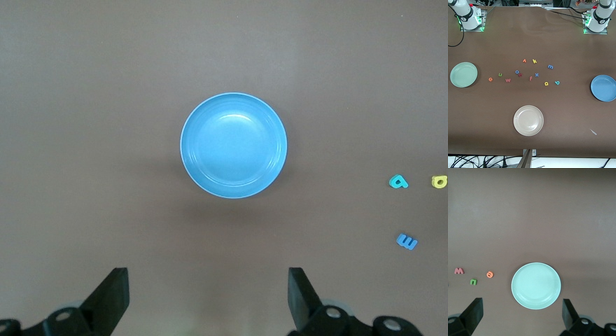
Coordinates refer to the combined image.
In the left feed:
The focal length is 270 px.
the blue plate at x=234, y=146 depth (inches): 20.4
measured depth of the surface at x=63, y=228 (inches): 22.5
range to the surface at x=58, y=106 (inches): 20.3
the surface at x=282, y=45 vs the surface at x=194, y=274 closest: surface at x=282, y=45
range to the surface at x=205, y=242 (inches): 22.4
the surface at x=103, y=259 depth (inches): 23.0
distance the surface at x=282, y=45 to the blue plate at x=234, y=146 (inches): 7.8
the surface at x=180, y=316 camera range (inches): 24.1
